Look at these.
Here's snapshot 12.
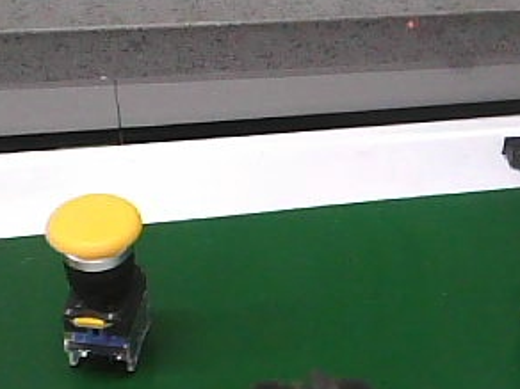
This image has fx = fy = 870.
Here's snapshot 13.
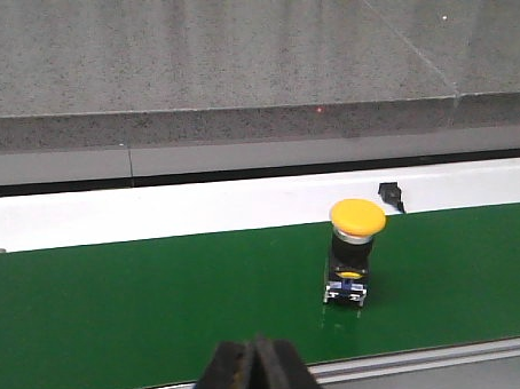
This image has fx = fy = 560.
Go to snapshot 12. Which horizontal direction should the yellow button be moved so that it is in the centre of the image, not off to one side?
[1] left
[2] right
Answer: 2
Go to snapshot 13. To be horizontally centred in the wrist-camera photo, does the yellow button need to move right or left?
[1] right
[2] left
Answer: 2
